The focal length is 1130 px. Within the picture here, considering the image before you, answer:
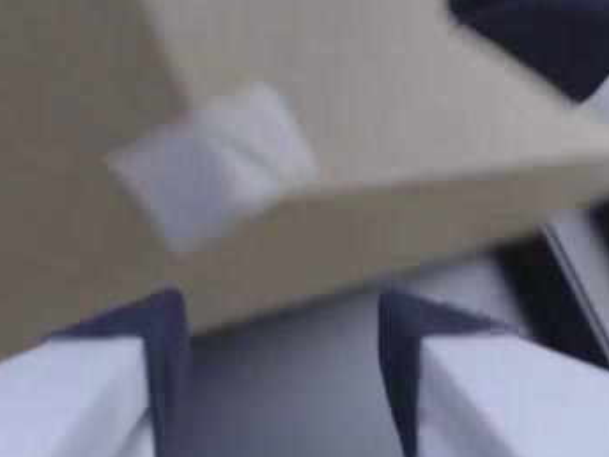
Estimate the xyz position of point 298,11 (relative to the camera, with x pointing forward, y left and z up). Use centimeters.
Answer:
(24.2, 0.1, 4.6)

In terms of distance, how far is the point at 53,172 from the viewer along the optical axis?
218mm

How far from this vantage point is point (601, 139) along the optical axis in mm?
369

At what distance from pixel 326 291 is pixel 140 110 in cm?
22.5

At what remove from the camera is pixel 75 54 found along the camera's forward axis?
0.209 meters

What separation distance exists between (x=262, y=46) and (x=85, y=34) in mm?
36

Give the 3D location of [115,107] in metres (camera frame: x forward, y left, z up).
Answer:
(0.207, 0.034, 0.022)

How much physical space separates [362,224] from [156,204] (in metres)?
0.089

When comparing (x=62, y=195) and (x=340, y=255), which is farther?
(x=340, y=255)

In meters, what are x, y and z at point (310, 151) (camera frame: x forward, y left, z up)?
(0.222, -0.001, 0.015)

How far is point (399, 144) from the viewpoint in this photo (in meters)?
0.254

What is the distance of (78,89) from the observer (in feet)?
0.690

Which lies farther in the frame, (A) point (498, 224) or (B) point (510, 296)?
(B) point (510, 296)

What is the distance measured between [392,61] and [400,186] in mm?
33

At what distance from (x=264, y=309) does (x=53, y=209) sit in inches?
6.67

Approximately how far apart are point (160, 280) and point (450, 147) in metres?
0.087

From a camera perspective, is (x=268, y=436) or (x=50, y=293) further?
(x=268, y=436)

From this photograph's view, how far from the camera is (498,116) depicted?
30.7 centimetres

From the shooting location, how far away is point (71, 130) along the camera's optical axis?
213 millimetres

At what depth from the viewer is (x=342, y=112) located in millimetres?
239

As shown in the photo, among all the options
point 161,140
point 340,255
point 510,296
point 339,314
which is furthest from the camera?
point 510,296

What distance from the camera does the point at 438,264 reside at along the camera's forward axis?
513mm

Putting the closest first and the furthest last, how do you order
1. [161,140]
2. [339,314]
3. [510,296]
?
[161,140] → [339,314] → [510,296]
